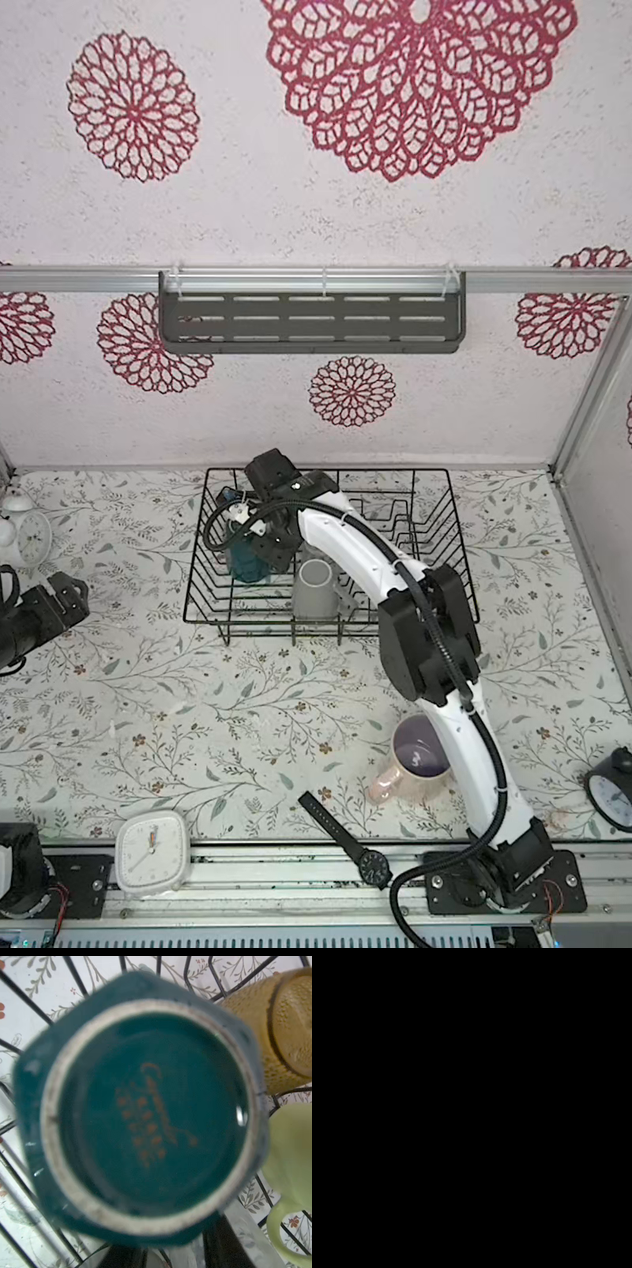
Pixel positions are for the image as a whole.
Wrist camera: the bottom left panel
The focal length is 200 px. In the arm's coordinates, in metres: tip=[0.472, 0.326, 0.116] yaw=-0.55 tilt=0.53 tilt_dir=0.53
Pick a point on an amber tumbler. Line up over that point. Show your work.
Amber tumbler: at (300, 1027)
Going straight down, the gripper lands at: (149, 1153)
Gap right in the picture ~ 0.058 m
Gap up in the picture ~ 0.081 m
Picture right, in the arm's axes = (cos(yaw), sin(yaw)) = (cos(-0.55), sin(-0.55)) = (0.853, -0.523)
Picture up, in the arm's axes = (-sin(yaw), cos(yaw)) = (0.523, 0.853)
Move = gap right * picture right + gap up * picture up = 0.058 * (0.853, -0.523) + 0.081 * (0.523, 0.853) = (0.092, 0.039) m
Target = tip + move = (0.472, 0.326) + (0.092, 0.039) = (0.564, 0.365) m
Distance to move = sqrt(0.092**2 + 0.039**2) = 0.100 m
Lined up to begin with (within 0.02 m)? 0.100 >= 0.02, so no
